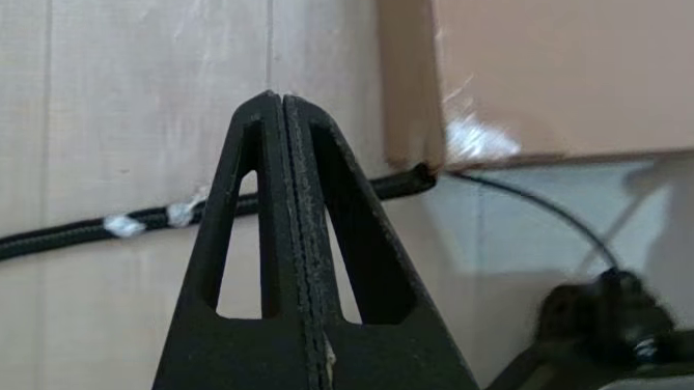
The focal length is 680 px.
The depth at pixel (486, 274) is 0.68m.
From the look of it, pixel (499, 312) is 0.68m from the camera.
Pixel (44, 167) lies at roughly 0.59m from the camera.
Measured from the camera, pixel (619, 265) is 0.70m away.
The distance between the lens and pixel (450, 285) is 0.67m.
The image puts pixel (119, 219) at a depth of 0.59m.
